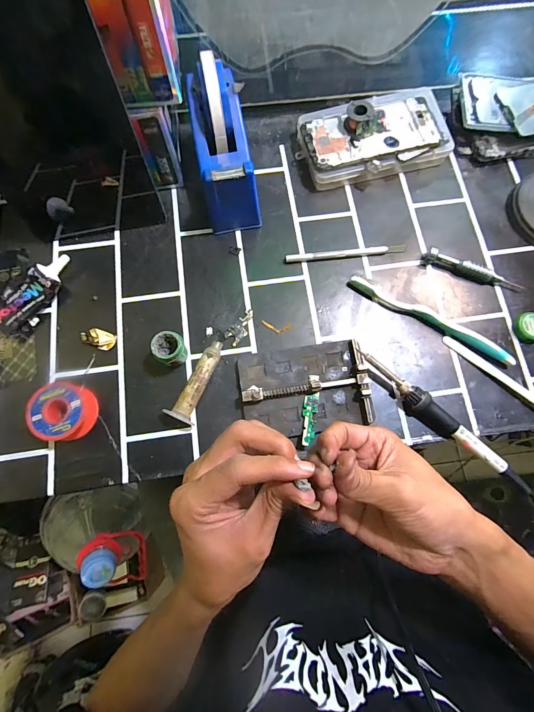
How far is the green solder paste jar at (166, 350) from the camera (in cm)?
33.5
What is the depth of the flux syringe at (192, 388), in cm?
33.7
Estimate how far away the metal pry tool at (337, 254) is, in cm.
38.3
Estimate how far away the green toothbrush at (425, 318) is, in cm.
35.7
